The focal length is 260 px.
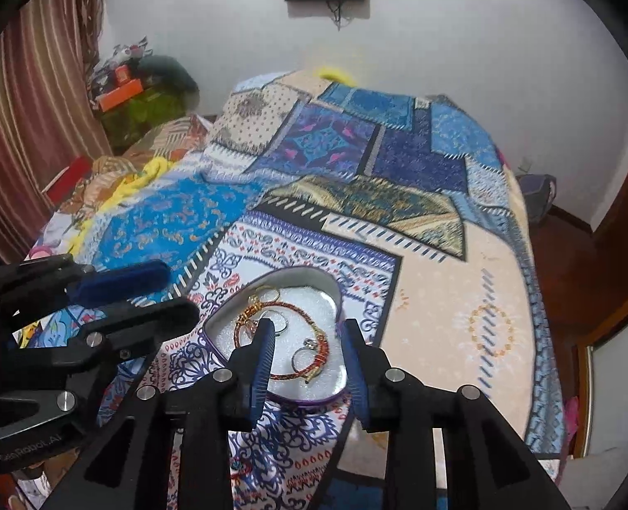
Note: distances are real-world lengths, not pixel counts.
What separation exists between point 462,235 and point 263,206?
0.23 m

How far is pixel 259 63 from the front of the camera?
1.13 meters

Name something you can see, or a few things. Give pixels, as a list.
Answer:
- red-and-gold bangle [312,372]

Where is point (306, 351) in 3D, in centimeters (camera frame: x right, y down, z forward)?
(-0.5, 6.2, 15.7)

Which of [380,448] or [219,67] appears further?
[219,67]

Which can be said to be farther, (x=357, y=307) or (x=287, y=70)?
(x=287, y=70)

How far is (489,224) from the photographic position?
0.32 meters

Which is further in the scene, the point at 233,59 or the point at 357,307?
the point at 233,59

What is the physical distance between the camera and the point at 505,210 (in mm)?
366

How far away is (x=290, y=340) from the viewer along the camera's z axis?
16.3 centimetres

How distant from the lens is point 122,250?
232 mm

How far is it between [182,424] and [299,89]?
2.309ft

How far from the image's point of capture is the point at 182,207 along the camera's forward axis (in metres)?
0.29

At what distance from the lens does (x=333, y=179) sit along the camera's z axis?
1.239 ft

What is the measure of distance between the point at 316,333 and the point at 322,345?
0.034ft

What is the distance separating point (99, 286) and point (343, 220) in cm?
22.5

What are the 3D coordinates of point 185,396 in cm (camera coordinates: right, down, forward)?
(-4.1, 4.5, 6.4)

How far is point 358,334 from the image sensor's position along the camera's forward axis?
4.17 inches
